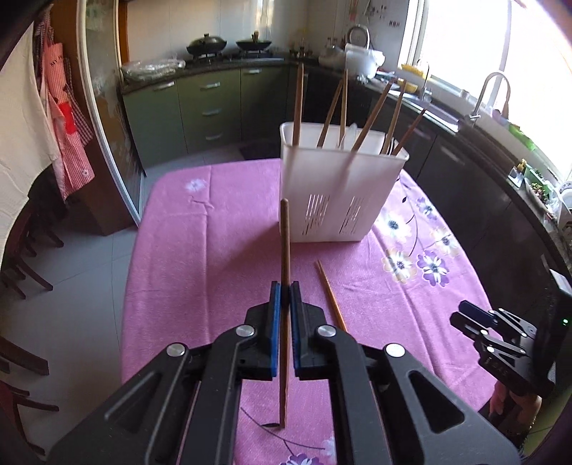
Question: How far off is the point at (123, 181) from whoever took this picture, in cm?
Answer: 101.0

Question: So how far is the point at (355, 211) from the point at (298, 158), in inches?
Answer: 4.5

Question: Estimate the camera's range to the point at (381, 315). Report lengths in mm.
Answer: 258

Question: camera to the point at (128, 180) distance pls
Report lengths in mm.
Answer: 1107

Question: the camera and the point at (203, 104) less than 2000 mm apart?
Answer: yes

